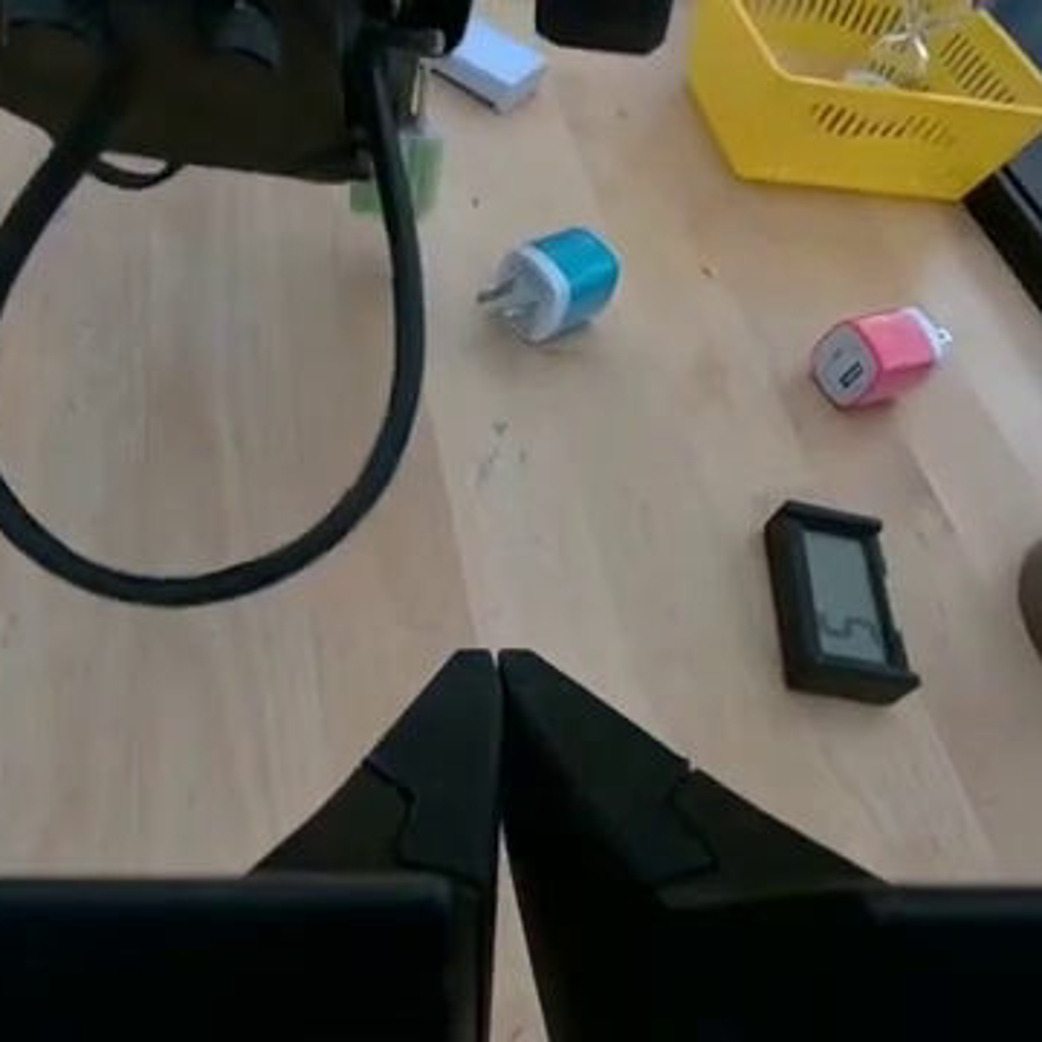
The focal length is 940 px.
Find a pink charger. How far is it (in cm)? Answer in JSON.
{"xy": [881, 348], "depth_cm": 34.2}
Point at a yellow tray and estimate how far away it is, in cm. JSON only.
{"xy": [823, 131], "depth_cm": 42.0}
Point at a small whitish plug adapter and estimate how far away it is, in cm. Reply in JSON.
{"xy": [496, 68], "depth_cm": 42.9}
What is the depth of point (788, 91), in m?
0.400
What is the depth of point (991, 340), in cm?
40.8
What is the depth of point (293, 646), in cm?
26.0
